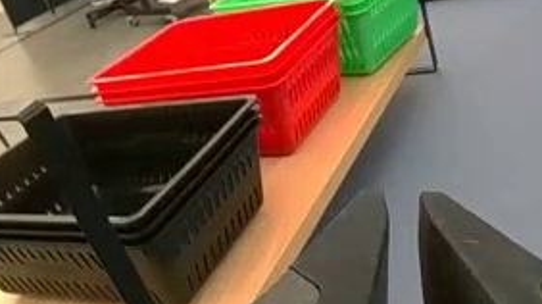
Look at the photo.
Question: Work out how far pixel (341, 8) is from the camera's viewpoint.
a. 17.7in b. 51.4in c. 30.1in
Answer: a. 17.7in

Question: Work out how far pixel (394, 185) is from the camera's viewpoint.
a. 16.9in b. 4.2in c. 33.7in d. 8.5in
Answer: a. 16.9in

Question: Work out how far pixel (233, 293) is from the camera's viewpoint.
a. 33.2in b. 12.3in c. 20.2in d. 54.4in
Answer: b. 12.3in

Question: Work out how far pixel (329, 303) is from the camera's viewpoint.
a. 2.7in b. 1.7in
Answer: a. 2.7in

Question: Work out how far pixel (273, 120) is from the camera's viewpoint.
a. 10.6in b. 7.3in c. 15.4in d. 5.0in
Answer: c. 15.4in

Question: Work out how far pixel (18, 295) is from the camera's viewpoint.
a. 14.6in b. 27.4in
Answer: a. 14.6in

